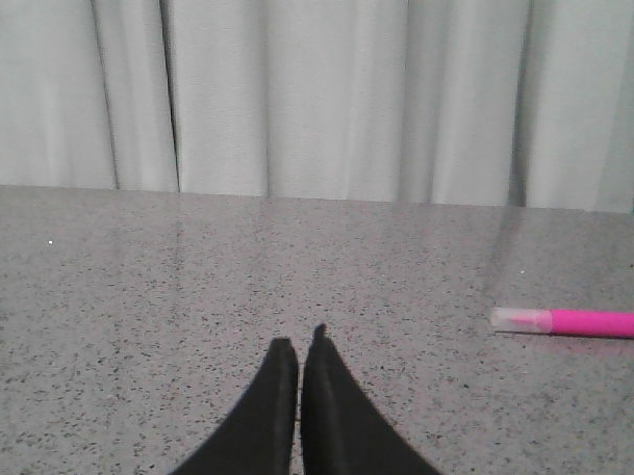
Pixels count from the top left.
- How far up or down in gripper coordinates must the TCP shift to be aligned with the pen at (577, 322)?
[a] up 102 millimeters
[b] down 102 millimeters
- b
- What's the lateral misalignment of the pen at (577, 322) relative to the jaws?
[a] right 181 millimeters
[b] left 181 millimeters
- a
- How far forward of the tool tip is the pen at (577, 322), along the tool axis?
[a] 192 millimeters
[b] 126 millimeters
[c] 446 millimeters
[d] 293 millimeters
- a
